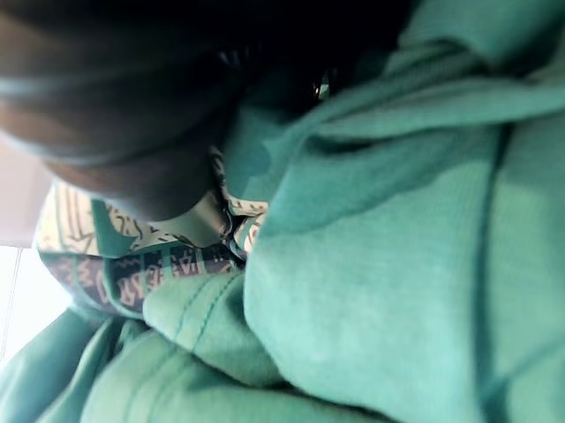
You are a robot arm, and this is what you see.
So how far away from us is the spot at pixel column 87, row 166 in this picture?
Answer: It's 6.9 centimetres away.
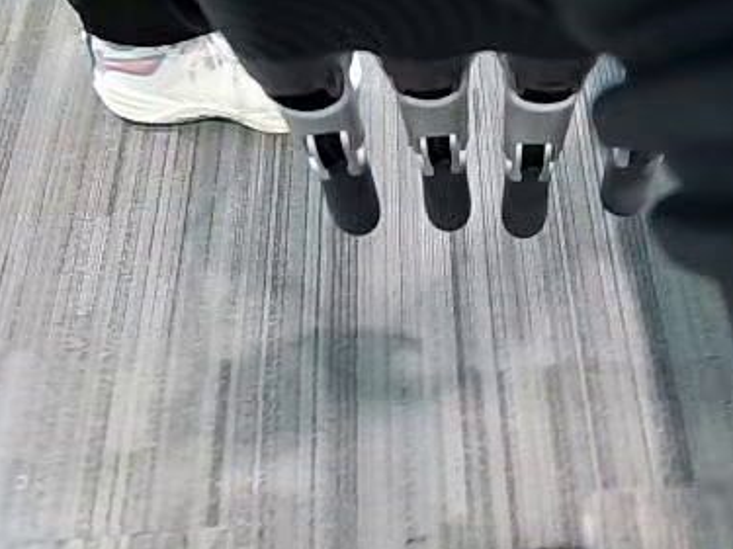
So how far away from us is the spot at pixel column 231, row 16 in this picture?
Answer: It's 8.9 centimetres away.
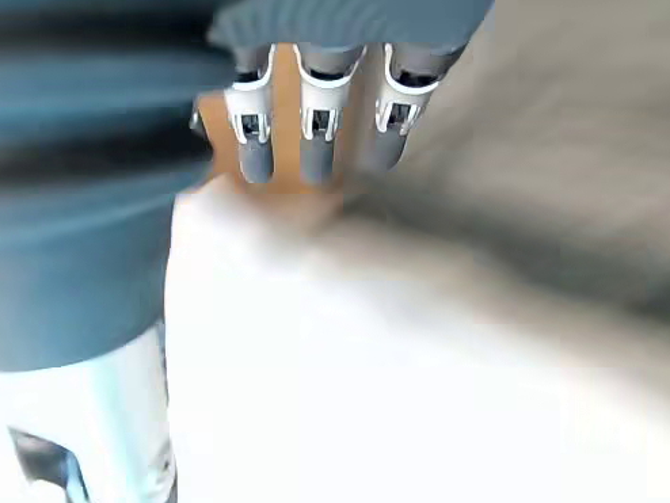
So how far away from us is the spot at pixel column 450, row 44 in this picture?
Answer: It's 7.8 centimetres away.
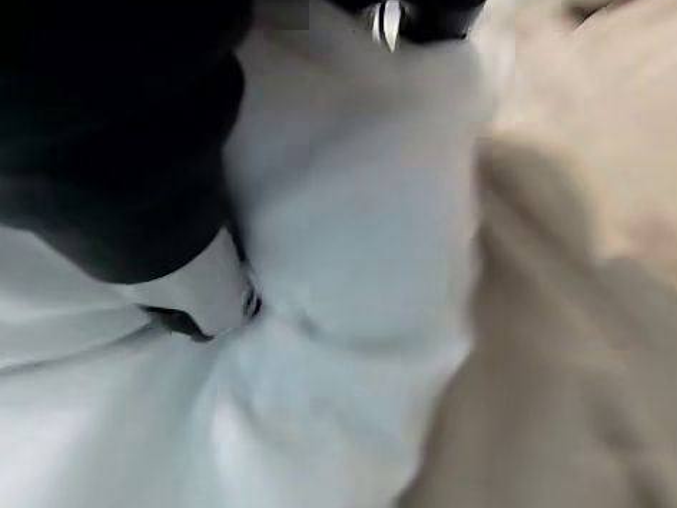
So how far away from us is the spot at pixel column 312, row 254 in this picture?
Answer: It's 10.2 centimetres away.
